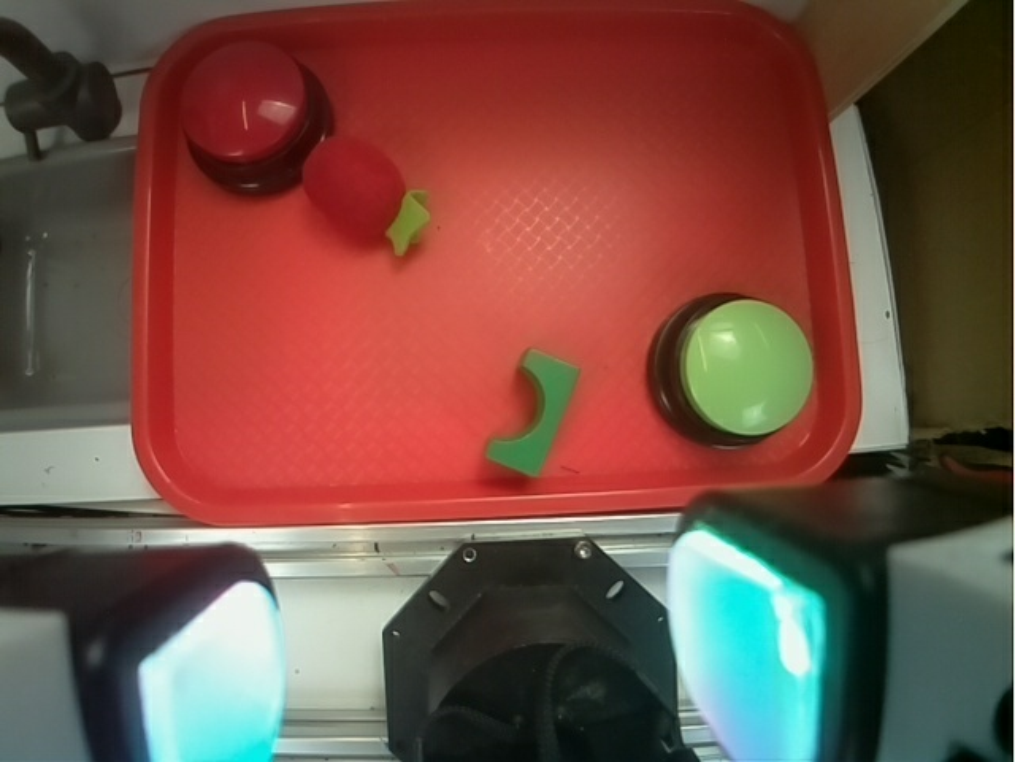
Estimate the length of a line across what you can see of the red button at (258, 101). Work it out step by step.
True span ≈ 8.2 cm
Opposite edges: (212, 179), (286, 55)
Apparent span = sqrt((286 - 212)^2 + (179 - 55)^2) = 144 px
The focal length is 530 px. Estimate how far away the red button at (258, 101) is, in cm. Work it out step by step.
Distance from the camera = focal length * true span / apparent span = 530 * 8.2 / 144 = 30.2 cm
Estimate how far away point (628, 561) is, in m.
0.29
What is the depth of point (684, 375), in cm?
28.0
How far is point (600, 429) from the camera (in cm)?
30.2
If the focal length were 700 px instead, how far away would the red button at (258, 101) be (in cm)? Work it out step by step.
Distance from the camera = focal length * true span / apparent span = 700 * 8.2 / 144 = 39.9 cm
